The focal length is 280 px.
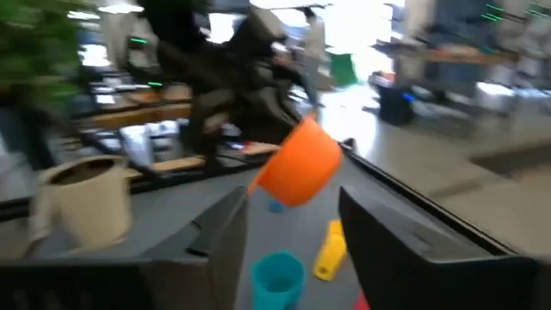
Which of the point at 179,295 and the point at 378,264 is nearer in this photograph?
the point at 179,295

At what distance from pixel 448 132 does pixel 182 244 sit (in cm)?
356.4

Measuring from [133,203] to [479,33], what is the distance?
3952 mm

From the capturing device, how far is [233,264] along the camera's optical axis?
0.264 ft

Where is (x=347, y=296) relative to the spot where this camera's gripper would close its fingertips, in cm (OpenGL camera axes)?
(8.7, -16.6, -25.6)

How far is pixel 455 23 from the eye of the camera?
319.4cm

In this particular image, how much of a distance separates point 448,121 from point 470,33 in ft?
3.33

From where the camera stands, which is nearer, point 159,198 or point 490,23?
point 159,198

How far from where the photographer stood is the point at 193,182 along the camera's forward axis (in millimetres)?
598

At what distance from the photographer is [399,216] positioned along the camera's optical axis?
0.257 feet

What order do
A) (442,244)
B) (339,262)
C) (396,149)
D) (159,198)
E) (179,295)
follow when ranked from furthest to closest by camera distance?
(396,149) > (159,198) > (339,262) > (442,244) > (179,295)

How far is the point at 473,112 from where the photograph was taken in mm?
3375

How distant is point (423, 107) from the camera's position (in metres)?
3.49

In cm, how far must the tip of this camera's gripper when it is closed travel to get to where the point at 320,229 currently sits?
38.6

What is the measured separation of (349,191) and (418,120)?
3762 millimetres

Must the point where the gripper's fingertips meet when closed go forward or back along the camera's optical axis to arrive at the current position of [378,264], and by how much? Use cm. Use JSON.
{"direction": "back", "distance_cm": 3.1}

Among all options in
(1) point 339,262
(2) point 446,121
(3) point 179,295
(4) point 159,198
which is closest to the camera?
(3) point 179,295

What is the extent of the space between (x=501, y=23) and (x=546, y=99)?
103.4 cm

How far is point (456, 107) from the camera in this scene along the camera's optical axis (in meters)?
3.39

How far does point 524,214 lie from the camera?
182.1 cm

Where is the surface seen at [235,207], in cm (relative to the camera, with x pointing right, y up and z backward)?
(-1.1, -1.5, -8.3)

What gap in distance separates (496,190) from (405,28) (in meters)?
2.30

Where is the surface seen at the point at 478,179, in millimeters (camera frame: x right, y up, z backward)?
(1634, -188, -2205)

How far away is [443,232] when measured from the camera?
0.46 m

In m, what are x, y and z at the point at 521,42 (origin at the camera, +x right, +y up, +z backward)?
(2.701, 1.228, -3.015)

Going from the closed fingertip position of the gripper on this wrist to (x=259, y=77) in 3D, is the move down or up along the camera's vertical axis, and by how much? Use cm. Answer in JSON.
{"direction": "up", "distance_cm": 8.9}

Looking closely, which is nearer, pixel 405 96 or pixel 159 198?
pixel 159 198
